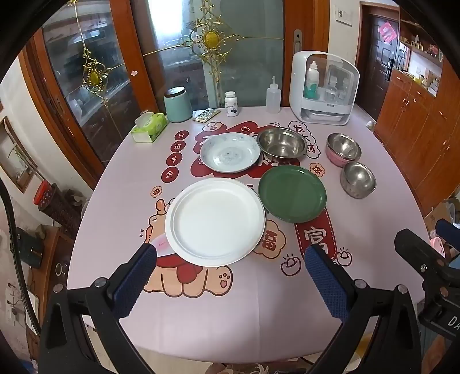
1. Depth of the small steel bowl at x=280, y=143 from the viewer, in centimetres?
Somewhere near 52.9 cm.
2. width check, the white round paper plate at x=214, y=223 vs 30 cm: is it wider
no
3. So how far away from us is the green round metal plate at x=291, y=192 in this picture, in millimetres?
Roughly 425 mm.
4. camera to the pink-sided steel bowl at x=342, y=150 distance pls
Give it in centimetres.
It's about 46.7 cm away.
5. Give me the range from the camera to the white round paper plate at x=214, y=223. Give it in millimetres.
It's 400 mm away.
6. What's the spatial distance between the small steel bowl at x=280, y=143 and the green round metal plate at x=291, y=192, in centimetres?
approx 18.9 cm
